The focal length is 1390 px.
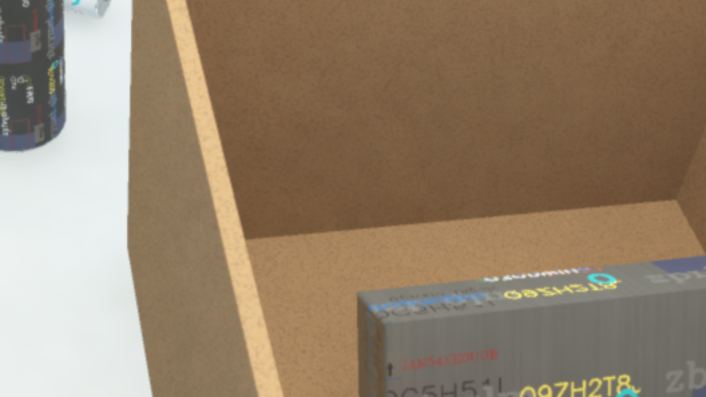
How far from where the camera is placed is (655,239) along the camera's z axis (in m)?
0.728

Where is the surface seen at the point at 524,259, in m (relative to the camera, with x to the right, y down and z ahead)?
(0.087, 0.031, 0.707)

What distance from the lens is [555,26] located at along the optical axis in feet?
2.085

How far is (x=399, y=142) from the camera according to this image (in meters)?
0.667

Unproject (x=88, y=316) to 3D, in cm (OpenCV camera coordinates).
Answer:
(-12.4, 5.5, 65.0)

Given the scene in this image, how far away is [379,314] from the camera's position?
0.555 meters

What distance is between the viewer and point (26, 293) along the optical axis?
65.5 centimetres

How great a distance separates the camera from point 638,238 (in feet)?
2.387

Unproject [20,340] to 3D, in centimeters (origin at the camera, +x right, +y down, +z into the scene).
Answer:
(-15.2, 6.5, 63.5)

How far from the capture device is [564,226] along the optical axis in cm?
72.7

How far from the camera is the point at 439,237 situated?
27.95 inches

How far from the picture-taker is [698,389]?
23.25 inches

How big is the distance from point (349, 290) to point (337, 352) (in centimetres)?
3.8
